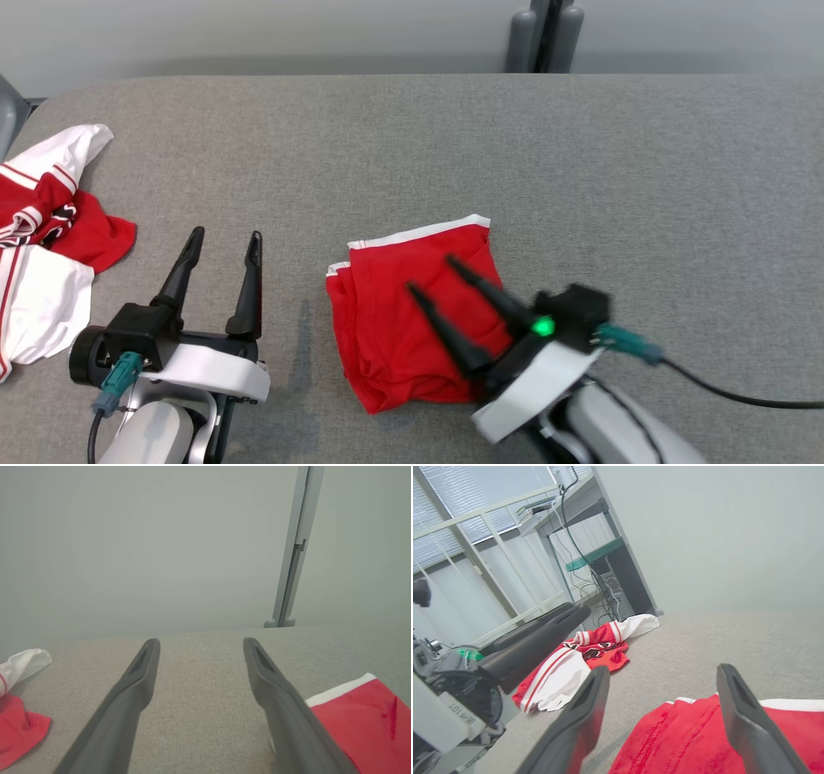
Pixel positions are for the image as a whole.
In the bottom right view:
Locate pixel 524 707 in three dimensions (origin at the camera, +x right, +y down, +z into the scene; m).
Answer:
(-0.151, 0.144, 0.449)

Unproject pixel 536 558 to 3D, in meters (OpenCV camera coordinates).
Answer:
(-0.808, -0.595, 2.902)

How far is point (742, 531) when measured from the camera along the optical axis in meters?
0.658

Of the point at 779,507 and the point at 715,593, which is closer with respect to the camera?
the point at 779,507

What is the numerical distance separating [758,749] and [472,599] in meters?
2.763

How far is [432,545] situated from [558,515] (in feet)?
4.850

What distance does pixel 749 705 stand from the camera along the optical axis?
3.10 inches

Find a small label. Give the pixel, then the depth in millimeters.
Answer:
(457,708), 174 millimeters

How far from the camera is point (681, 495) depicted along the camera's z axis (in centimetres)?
74.9

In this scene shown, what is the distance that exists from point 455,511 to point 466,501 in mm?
129

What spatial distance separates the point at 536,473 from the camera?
9.554 ft

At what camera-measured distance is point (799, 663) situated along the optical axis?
25.1cm

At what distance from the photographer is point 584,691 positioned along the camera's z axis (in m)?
0.092

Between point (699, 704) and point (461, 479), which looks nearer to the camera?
point (699, 704)

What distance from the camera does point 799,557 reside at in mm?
575

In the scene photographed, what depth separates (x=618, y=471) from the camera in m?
0.877

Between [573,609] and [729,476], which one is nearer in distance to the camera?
[573,609]

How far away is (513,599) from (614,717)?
2.618 meters
